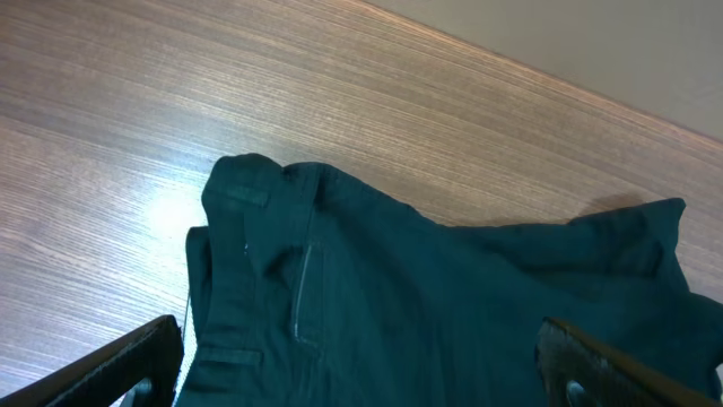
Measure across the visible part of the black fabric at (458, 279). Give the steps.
Actual size ≈ 47.8 cm
Endpoints: (189, 281), (683, 279)
Size in the image = √((683 − 189)² + (281 − 279)²) = 494 px
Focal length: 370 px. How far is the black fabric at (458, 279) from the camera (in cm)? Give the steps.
Depth = focal length × actual size / size in the image = 370 × 47.8 / 494 = 35.8 cm
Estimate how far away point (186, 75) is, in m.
0.379
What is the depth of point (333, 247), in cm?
32.9
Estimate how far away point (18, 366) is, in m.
0.299
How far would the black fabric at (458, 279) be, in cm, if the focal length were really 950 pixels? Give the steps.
Depth = focal length × actual size / size in the image = 950 × 47.8 / 494 = 91.9 cm
